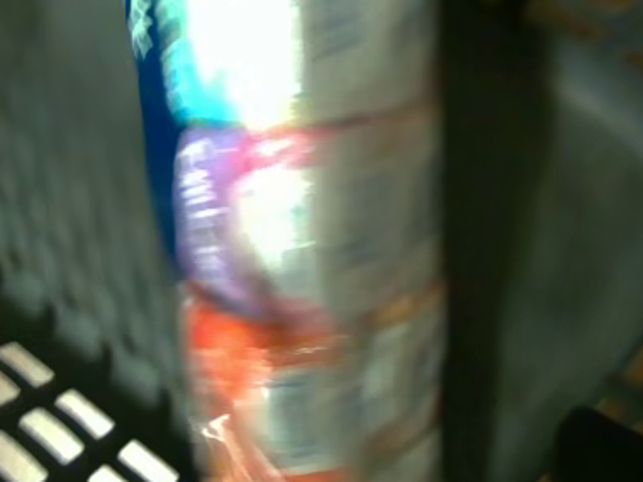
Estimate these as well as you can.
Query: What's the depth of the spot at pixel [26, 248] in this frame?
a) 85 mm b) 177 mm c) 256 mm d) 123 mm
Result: c)
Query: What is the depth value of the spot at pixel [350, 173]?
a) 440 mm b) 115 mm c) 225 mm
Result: b)
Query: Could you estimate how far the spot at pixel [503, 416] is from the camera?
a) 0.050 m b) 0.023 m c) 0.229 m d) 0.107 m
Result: c)
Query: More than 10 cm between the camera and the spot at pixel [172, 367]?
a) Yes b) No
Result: a)
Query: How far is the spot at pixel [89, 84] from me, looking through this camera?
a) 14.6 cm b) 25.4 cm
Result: b)
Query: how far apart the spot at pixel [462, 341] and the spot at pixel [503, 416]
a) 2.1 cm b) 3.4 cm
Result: b)
